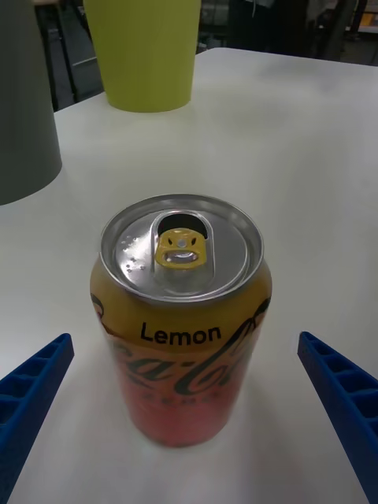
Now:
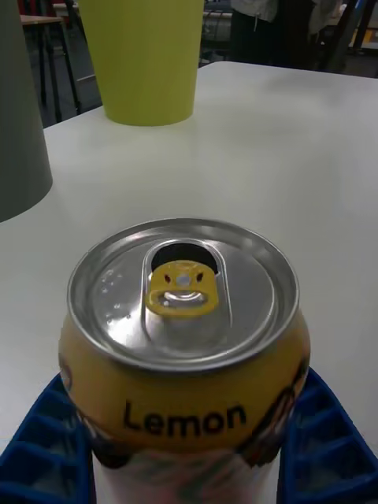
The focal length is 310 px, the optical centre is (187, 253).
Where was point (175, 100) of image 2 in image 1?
[174, 87]
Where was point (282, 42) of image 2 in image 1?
[279, 28]
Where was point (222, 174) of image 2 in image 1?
[219, 157]
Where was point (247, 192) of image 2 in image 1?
[241, 173]
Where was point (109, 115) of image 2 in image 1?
[112, 102]
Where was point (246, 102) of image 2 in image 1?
[243, 89]
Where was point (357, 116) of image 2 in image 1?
[347, 103]
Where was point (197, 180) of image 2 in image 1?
[195, 163]
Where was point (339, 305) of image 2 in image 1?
[319, 269]
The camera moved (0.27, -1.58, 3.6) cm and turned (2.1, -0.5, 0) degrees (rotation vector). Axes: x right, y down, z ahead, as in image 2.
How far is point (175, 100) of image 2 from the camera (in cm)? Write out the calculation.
Match in image 1: (174, 87)
Lens distortion: small
Without the rotation = (174, 87) rotated by (-2.1, 0.5, 0) degrees = (177, 101)
Disparity in x = 177 − 175 = 2 px, too small to triangulate
Estimated depth ≈ 50.2 cm
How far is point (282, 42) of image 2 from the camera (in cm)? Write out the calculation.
Match in image 1: (279, 28)
Lens distortion: small
Without the rotation = (279, 28) rotated by (-2.1, 0.5, 0) degrees = (280, 44)
Disparity in x = 280 − 282 = -2 px, too small to triangulate
Estimated depth ≈ 146.6 cm
